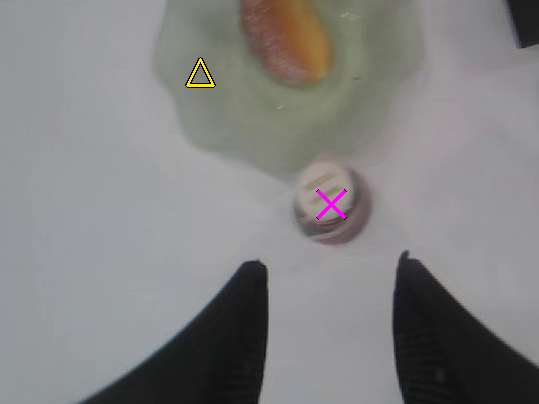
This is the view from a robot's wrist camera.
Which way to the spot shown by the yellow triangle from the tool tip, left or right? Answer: left
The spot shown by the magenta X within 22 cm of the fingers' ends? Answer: Yes
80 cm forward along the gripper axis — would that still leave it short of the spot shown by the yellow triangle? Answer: No
